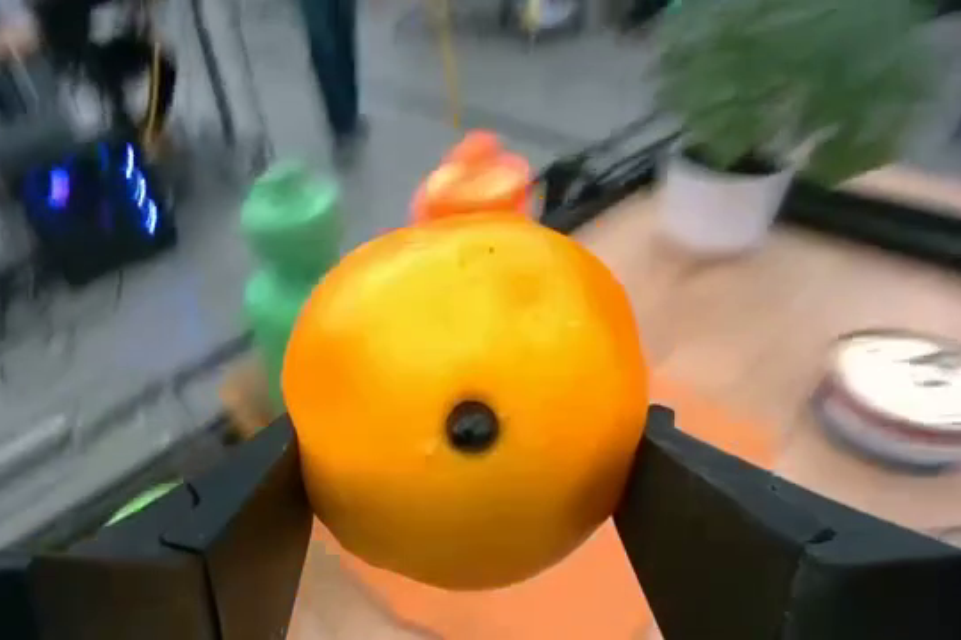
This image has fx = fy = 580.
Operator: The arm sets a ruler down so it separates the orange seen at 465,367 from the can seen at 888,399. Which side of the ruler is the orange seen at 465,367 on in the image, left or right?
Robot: left
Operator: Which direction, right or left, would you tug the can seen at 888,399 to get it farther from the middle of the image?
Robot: right
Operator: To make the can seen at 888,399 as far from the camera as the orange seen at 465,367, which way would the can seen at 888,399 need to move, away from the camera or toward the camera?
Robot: toward the camera
